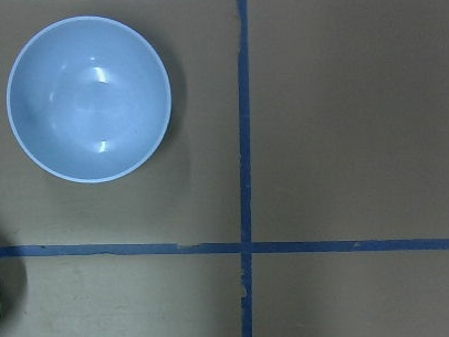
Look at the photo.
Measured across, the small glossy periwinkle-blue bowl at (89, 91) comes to 134 millimetres.
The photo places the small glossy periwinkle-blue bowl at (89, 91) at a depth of 461 millimetres.
